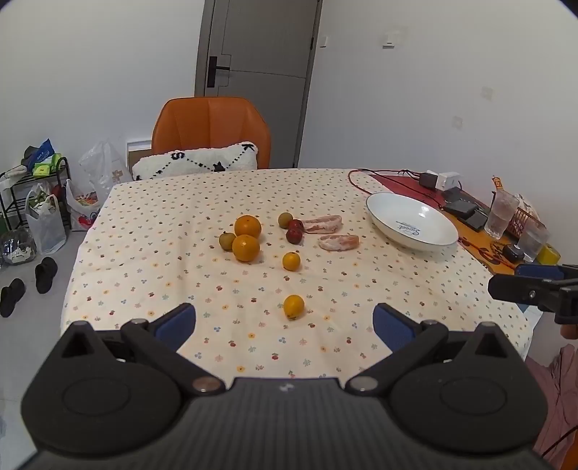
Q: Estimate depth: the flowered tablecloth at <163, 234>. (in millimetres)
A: About 399mm
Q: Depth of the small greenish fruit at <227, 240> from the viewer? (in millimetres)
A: About 379mm
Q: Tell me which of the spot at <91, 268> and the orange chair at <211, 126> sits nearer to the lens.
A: The spot at <91, 268>
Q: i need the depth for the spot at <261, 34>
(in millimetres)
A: About 1508mm
